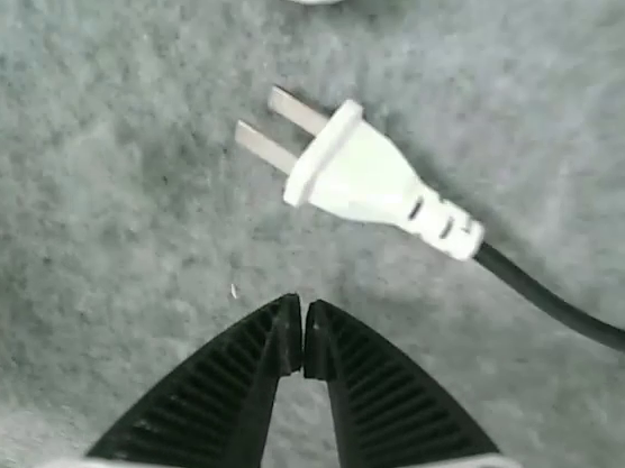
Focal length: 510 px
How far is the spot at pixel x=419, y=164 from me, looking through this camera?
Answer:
Roughly 11.4 centimeters
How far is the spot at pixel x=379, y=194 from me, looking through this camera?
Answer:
Roughly 10.8 centimeters
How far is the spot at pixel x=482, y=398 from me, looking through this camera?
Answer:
Roughly 14.3 centimeters
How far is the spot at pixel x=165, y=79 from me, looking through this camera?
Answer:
Roughly 12.0 centimeters
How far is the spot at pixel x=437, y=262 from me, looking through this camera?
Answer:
Roughly 12.5 centimeters
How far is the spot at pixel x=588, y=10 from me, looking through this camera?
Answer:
Roughly 9.1 centimeters
